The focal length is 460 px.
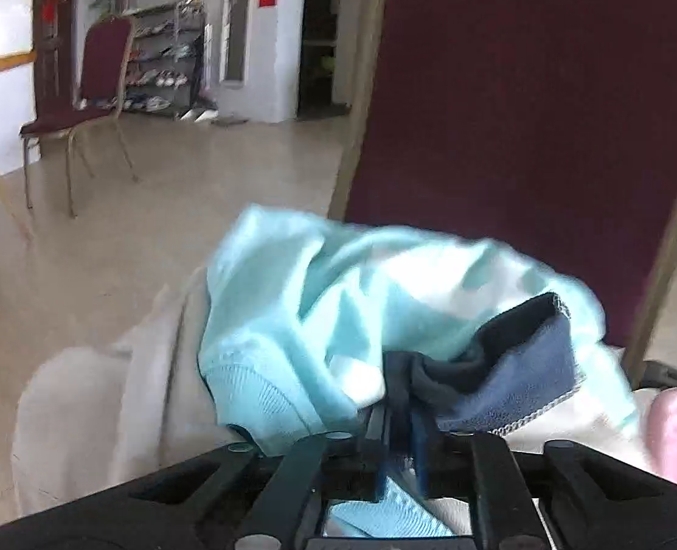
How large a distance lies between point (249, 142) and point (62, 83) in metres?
2.889

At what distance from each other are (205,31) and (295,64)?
3.431ft

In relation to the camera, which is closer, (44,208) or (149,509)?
(149,509)

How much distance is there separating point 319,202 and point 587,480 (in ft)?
6.344

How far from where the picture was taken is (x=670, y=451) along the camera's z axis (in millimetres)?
345

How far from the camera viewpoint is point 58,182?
242.5cm

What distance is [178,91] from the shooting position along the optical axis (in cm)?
379.7

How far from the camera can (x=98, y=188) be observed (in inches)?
87.94

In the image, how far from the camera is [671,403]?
1.313 ft

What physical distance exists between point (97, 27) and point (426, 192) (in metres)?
2.715

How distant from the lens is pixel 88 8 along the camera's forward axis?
3.769m

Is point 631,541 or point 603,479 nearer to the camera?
point 631,541

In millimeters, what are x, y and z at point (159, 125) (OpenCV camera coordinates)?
(-1560, -1295, 3559)

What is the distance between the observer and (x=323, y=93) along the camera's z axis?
3723 millimetres

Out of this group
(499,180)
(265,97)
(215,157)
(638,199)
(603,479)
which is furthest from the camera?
(265,97)

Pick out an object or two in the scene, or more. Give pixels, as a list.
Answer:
- light turquoise garment (316,322)
- small dark blue cloth (511,371)

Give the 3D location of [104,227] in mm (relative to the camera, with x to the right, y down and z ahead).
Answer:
(-1035, -222, 1806)

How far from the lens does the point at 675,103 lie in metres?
0.289
